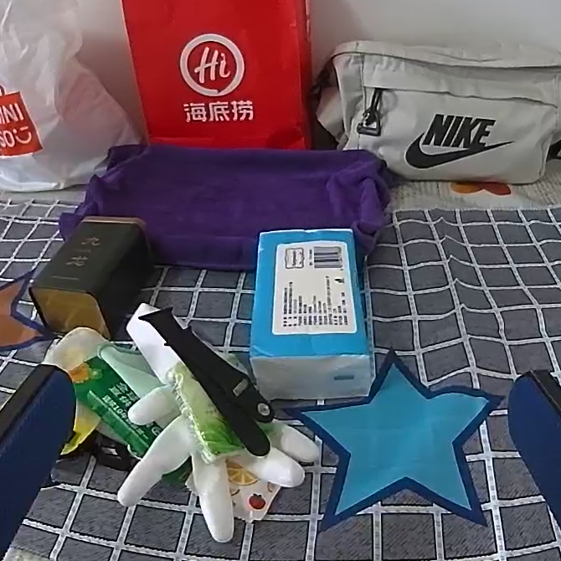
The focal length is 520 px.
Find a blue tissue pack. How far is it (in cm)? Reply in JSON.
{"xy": [311, 350], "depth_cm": 37.2}
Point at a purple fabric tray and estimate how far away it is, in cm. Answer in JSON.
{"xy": [203, 203], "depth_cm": 65.1}
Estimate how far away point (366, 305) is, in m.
0.48
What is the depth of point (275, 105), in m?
0.67
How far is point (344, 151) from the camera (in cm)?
68.0
